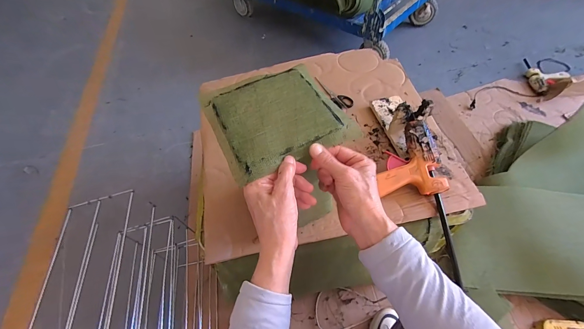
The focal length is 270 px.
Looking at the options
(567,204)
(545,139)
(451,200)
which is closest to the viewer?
(451,200)

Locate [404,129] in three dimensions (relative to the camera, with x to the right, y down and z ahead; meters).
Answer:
(0.249, -0.078, 0.605)

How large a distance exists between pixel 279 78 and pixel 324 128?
0.118m

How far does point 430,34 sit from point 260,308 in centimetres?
166.5

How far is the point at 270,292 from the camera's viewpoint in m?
0.273

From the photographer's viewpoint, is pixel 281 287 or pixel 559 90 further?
pixel 559 90

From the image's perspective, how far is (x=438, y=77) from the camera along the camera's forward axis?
127.0 cm

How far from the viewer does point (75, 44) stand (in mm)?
1657

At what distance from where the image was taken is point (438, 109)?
3.706ft

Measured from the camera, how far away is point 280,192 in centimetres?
30.2

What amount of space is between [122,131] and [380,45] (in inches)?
47.18

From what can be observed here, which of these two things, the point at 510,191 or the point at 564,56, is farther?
the point at 564,56

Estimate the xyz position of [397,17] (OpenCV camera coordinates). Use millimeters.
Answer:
(459, -640, 1187)

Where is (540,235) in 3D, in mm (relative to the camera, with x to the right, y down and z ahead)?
(692, 198, 761)

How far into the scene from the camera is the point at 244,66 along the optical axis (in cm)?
145.7

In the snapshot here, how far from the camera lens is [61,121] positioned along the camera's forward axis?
1.256m

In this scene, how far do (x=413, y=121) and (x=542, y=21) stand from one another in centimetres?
155.3

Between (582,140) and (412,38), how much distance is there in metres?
0.875

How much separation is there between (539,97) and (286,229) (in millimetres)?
1383

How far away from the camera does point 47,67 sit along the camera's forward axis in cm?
152.3

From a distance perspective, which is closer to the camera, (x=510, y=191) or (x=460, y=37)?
(x=510, y=191)

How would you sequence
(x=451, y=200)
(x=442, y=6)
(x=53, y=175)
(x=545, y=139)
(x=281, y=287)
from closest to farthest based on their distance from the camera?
1. (x=281, y=287)
2. (x=451, y=200)
3. (x=545, y=139)
4. (x=53, y=175)
5. (x=442, y=6)

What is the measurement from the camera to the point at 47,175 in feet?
3.586
